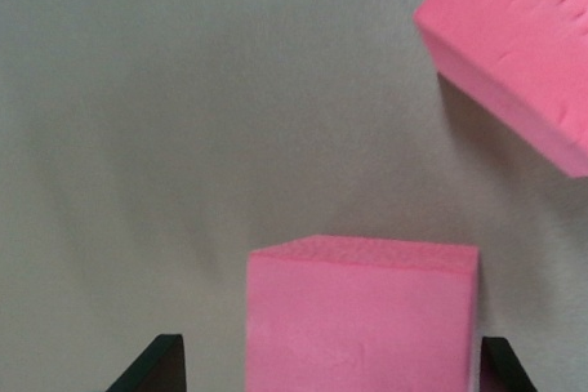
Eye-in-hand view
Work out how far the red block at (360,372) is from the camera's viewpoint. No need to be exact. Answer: 5 inches
